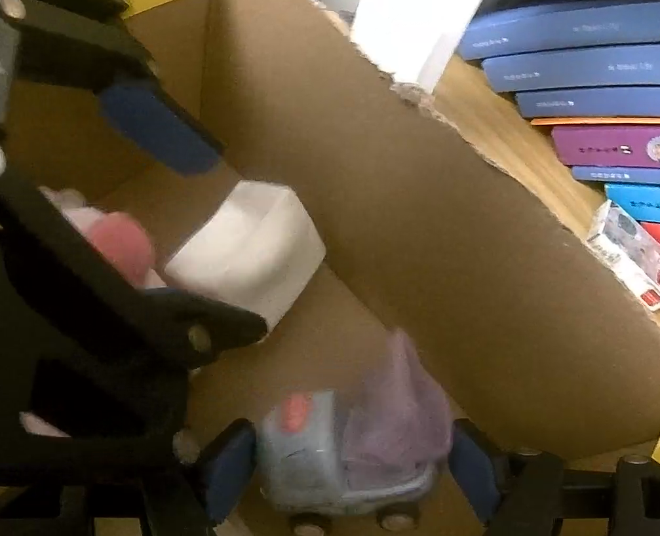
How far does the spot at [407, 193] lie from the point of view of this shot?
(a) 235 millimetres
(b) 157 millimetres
(b) 157 millimetres
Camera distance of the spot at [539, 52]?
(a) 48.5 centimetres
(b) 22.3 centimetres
(b) 22.3 centimetres
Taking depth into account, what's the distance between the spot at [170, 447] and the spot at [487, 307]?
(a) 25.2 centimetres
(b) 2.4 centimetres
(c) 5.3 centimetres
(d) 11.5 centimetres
(d) 11.5 centimetres
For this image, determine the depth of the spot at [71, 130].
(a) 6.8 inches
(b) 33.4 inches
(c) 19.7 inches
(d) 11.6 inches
(a) 6.8 inches
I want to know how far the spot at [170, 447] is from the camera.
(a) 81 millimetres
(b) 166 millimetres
(a) 81 millimetres
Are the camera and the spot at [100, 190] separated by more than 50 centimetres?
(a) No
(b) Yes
(a) No
